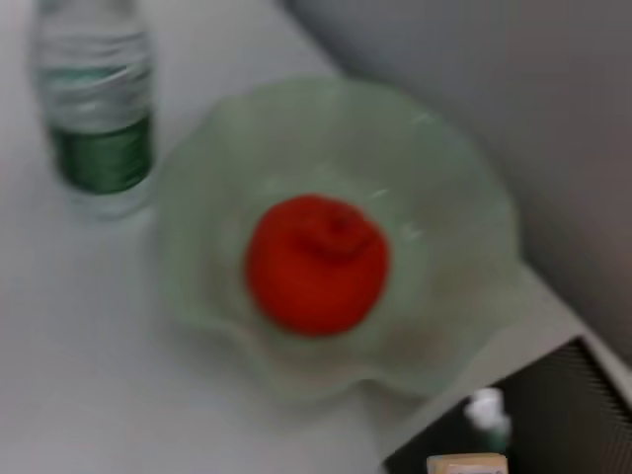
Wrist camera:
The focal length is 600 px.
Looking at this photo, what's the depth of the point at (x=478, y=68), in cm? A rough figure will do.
41 centimetres.
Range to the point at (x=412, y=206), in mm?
417 millimetres, roughly.
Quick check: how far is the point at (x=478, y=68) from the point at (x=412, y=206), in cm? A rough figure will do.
Looks like 10 centimetres.
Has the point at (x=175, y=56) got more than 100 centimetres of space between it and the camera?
No.
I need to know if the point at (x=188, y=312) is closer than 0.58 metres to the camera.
Yes.
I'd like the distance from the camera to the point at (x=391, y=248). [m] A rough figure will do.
The point at (x=391, y=248) sits about 0.41 metres away.
